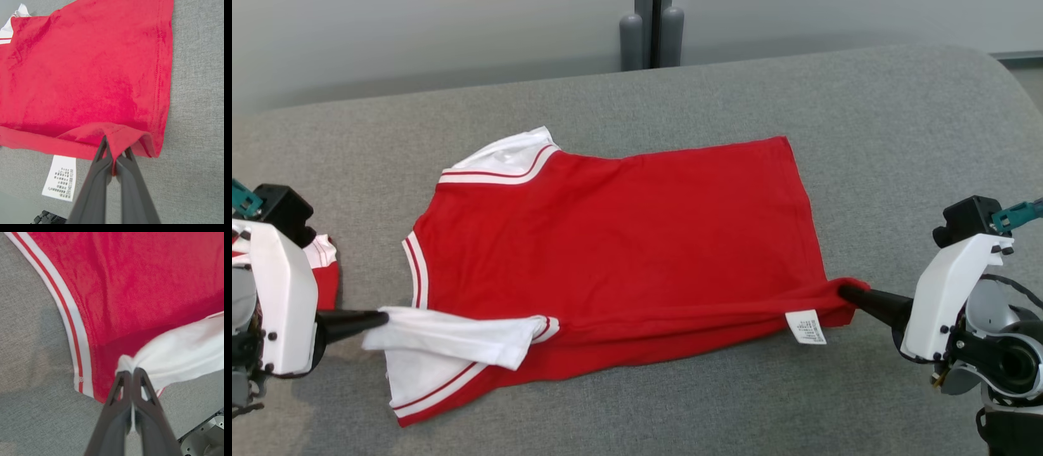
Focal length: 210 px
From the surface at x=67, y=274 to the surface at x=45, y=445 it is 6.4 inches.
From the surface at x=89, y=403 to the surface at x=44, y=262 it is 5.3 inches.
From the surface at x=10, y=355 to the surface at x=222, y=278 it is 9.2 inches.
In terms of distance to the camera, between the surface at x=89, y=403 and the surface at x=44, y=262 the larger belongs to the surface at x=89, y=403.
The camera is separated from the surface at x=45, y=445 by 7.9 inches.
